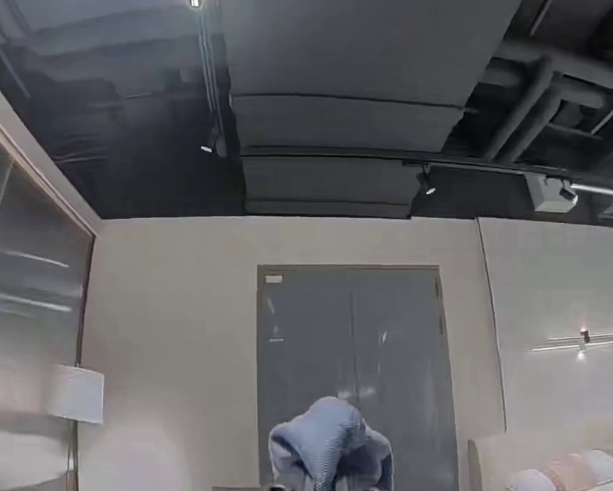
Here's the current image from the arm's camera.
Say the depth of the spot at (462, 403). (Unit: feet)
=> 8.9
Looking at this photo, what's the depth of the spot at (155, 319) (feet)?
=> 9.4
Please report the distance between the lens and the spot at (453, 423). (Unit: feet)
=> 8.7
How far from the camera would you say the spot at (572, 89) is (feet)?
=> 8.9
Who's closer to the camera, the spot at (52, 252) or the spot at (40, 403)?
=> spot at (40, 403)
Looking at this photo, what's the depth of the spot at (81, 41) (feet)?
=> 7.8
